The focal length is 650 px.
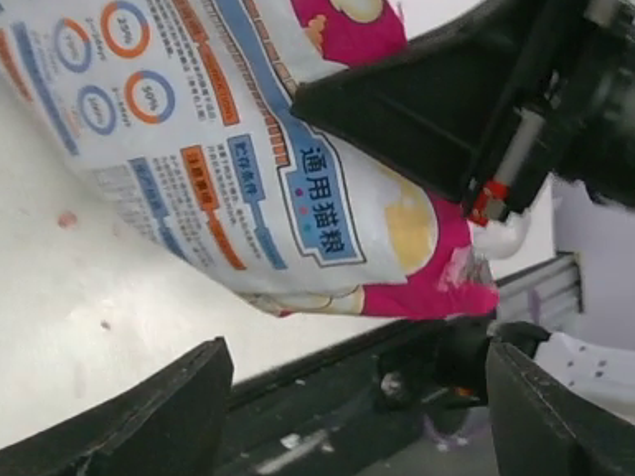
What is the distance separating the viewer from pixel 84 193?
46.5 centimetres

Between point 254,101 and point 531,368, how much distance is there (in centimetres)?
20.0

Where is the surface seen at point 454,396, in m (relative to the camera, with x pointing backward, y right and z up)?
(-0.722, 0.157, -0.182)

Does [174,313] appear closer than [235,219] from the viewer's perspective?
No

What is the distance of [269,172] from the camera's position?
301 millimetres

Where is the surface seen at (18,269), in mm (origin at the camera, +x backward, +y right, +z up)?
(-440, -193, -21)

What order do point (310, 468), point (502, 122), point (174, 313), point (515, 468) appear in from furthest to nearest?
point (310, 468)
point (174, 313)
point (502, 122)
point (515, 468)

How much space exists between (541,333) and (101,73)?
17.67 inches

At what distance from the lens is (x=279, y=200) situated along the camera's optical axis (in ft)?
0.992

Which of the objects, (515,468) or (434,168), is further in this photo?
(434,168)

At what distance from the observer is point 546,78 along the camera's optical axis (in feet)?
0.709

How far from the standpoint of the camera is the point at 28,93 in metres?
0.358

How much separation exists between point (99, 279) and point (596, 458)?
17.25 inches

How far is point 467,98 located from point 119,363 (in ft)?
1.146

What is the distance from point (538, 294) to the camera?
2.726 feet

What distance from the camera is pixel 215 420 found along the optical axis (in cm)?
13.9

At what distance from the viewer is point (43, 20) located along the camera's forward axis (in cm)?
32.0

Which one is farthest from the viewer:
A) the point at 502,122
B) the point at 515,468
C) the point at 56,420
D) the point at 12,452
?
the point at 56,420

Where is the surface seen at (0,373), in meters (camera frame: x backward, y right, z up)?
(-0.434, -0.204, -0.088)

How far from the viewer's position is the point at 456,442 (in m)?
0.734

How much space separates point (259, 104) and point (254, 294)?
10.7 cm

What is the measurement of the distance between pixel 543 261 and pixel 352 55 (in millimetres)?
665
